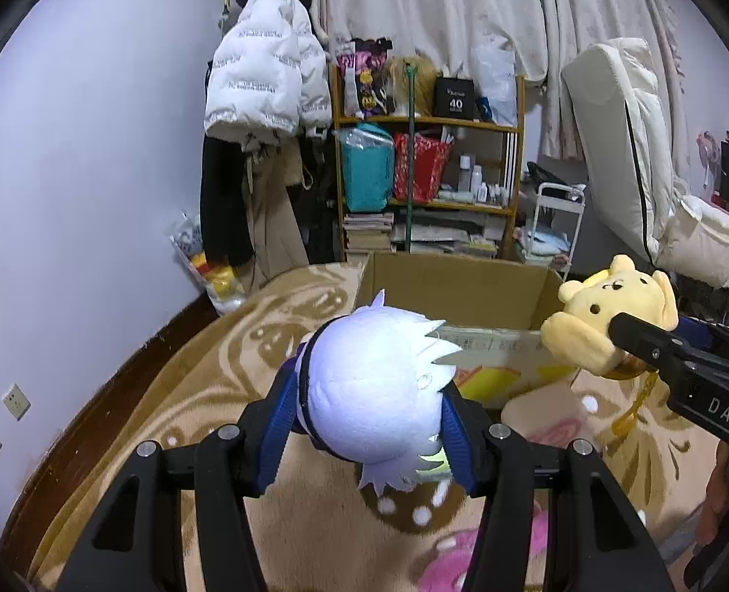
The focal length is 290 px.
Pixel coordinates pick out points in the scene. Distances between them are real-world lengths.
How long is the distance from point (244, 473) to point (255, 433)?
15 millimetres

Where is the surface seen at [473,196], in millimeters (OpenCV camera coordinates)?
(416, -381, 1026)

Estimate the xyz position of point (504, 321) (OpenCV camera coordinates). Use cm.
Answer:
(19.6, 3.6, 37.9)

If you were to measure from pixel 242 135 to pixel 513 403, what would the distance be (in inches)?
35.09

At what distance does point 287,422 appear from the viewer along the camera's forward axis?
0.094 meters

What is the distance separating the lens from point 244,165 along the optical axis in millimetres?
882

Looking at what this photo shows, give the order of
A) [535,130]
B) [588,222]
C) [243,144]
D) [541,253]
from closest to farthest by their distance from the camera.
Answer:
[243,144]
[541,253]
[535,130]
[588,222]

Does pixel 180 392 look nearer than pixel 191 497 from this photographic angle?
No

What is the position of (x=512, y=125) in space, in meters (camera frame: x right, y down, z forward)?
(0.535, -0.616, 0.831)

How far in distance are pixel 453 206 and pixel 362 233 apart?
36.6cm

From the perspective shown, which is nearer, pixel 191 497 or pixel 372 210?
pixel 191 497

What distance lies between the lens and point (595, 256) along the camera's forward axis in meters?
1.196

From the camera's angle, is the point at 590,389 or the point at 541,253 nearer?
the point at 590,389

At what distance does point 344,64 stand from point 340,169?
16.30 inches

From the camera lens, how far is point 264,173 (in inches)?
36.89

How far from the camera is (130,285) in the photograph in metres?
0.807

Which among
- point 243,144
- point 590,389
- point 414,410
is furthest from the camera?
point 243,144

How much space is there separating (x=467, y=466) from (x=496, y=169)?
134.1cm

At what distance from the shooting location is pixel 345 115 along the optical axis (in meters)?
0.932

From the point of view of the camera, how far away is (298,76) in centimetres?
68.2

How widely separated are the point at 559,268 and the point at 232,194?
3.891 ft

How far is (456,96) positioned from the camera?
83.3 centimetres

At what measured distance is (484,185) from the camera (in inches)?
41.25
